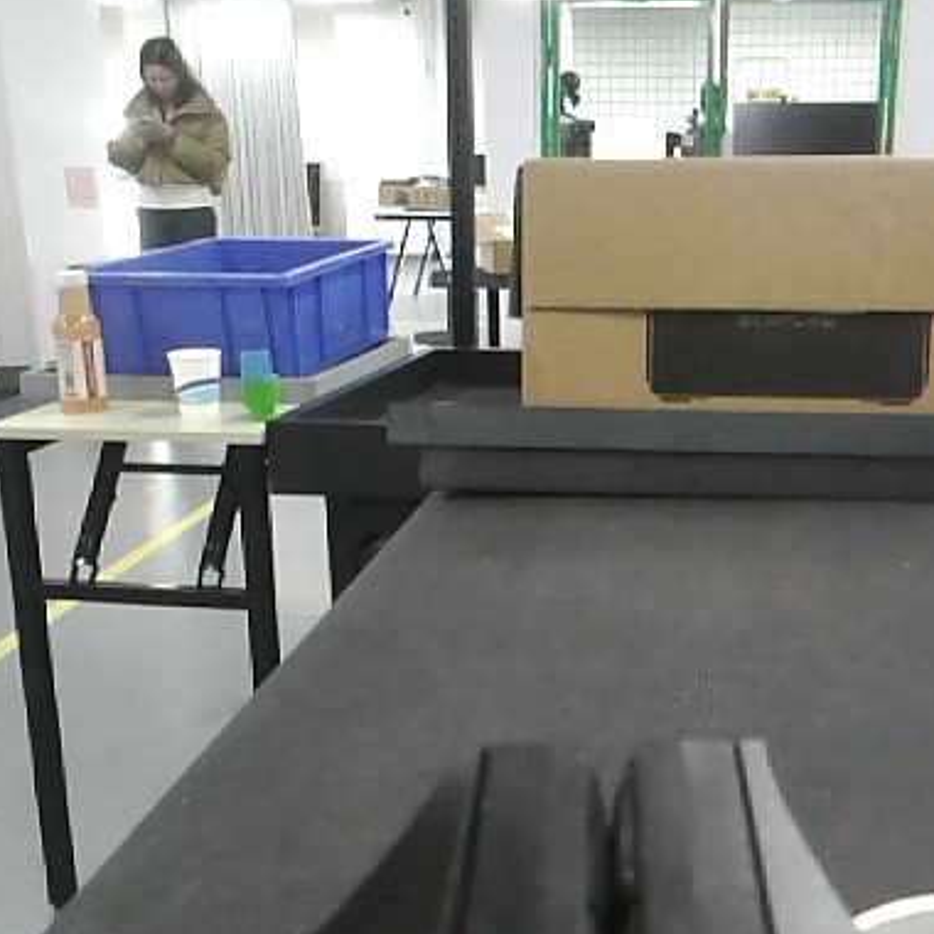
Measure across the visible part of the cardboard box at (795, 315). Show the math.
Real size: about 21.3 cm
Edges: (795, 158), (795, 409)
Apparent size = 409 - 158 = 251 px
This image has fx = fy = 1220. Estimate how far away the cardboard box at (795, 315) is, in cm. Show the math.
Distance = focal length * real size / apparent size = 1220 * 21.3 / 251 = 103.5 cm
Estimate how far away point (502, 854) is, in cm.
9.3
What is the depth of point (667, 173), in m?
1.045
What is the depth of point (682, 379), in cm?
107.8
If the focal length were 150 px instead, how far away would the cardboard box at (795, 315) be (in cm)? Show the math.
Distance = focal length * real size / apparent size = 150 * 21.3 / 251 = 12.7 cm
